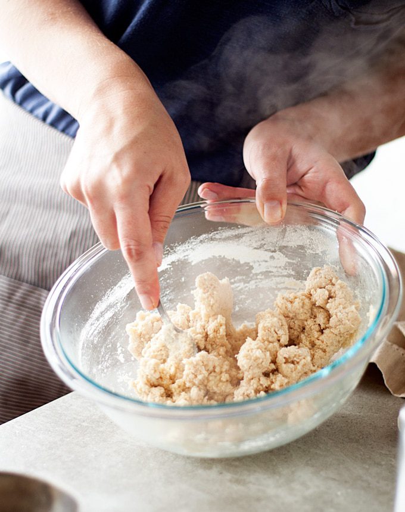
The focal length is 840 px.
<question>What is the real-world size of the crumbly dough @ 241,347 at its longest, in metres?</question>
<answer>around 0.155 m</answer>
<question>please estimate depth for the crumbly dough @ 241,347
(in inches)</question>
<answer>around 22.7 in</answer>
